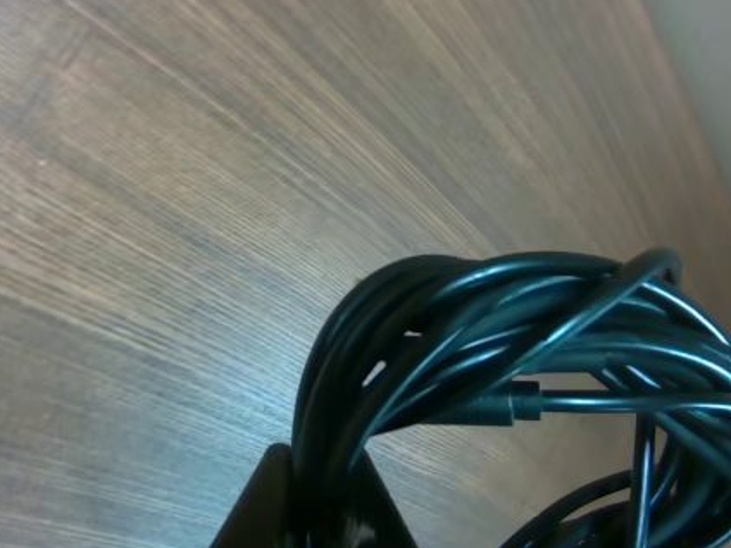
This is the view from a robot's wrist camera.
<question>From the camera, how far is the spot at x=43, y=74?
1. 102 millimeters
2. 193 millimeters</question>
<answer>2. 193 millimeters</answer>
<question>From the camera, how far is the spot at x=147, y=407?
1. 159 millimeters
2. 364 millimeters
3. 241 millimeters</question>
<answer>3. 241 millimeters</answer>
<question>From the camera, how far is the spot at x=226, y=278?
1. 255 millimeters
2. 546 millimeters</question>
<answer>1. 255 millimeters</answer>
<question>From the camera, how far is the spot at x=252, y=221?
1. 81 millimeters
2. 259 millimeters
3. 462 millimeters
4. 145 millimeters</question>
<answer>2. 259 millimeters</answer>
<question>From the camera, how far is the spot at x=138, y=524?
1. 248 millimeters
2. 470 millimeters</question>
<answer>1. 248 millimeters</answer>
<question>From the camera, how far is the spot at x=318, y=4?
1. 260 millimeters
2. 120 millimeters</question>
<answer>1. 260 millimeters</answer>
